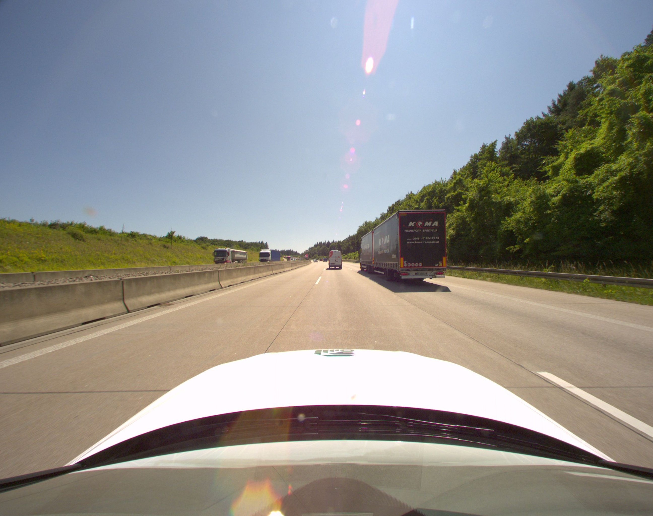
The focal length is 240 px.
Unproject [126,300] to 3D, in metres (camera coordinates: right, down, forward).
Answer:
(-6.12, 1.30, 7.32)

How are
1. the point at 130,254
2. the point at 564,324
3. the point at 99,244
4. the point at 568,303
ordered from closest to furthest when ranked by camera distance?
the point at 564,324 < the point at 568,303 < the point at 99,244 < the point at 130,254

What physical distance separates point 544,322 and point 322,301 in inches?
243

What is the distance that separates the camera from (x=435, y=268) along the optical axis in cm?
1208

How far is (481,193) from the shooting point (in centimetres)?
2275

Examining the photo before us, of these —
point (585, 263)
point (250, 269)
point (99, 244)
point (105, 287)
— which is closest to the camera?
point (105, 287)

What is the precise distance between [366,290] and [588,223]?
1215 centimetres

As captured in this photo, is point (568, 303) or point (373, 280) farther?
point (373, 280)

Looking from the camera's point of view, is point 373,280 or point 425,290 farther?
point 373,280

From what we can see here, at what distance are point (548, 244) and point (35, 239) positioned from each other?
160ft

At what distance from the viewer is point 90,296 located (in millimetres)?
6226

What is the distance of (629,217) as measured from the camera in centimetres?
1148

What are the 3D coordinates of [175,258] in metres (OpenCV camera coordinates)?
(-31.05, 0.41, 48.90)

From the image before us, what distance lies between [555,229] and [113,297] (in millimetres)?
20578

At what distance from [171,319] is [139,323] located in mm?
653

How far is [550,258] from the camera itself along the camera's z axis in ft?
49.8

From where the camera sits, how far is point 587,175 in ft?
44.5

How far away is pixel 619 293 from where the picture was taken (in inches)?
331

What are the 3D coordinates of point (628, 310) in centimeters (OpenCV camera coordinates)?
(834, 150, 685)

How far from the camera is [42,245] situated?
27.6 m

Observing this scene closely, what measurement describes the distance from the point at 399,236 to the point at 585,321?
286 inches

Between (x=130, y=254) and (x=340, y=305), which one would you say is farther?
(x=130, y=254)

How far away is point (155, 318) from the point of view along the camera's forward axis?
6.59 metres
